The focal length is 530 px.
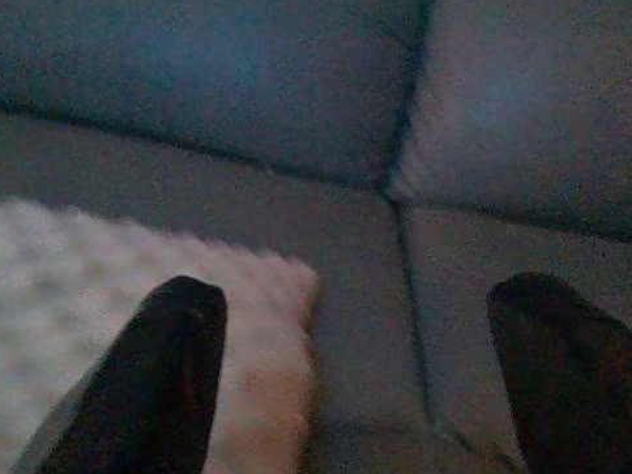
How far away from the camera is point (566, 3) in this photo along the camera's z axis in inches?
16.47

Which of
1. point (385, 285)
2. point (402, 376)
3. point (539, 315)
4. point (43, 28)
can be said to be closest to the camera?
point (539, 315)

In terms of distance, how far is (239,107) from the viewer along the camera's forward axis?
0.455 m

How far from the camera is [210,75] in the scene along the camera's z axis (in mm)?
446

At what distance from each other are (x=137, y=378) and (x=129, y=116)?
17.09 inches

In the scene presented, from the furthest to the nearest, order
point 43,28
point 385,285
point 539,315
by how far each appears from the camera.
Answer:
point 43,28, point 385,285, point 539,315

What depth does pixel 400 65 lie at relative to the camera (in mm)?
452

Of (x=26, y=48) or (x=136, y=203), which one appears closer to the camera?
(x=136, y=203)

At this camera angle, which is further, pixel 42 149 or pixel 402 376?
pixel 42 149

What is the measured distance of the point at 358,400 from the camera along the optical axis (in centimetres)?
25.7

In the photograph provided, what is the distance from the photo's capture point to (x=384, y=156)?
1.555 ft

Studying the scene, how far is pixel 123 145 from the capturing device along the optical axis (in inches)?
16.34

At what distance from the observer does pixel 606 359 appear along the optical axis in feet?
0.222

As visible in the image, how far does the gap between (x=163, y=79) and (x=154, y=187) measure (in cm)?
11.9

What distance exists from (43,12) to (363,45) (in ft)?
0.860

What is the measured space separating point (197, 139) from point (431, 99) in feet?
0.667

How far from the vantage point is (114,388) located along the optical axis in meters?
0.063

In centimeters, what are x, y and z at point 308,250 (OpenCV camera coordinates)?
(-0.5, 0.9, 36.0)

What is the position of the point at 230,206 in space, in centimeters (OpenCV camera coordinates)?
(-6.2, -2.1, 38.1)

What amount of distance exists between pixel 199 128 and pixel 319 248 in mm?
173

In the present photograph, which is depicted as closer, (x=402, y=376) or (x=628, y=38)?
(x=402, y=376)

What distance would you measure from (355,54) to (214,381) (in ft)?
1.323

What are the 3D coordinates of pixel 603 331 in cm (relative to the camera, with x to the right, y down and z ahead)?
(4.0, 1.3, 7.3)
